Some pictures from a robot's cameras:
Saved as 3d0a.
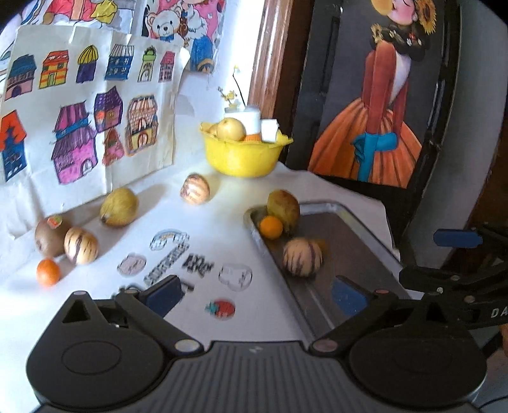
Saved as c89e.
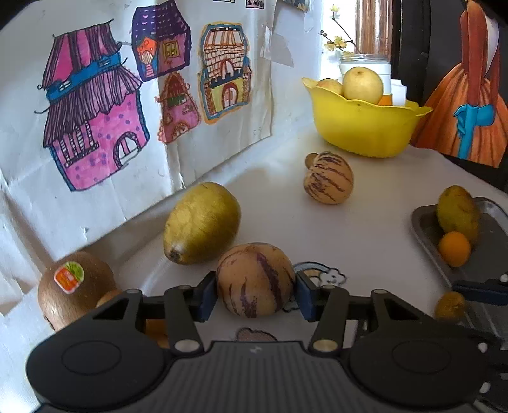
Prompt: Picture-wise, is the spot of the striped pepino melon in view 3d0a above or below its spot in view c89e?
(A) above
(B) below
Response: B

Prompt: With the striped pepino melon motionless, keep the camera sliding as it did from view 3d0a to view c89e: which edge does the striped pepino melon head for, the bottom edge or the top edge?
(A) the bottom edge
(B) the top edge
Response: B

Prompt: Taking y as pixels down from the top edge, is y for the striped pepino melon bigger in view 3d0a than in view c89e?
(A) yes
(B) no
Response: A

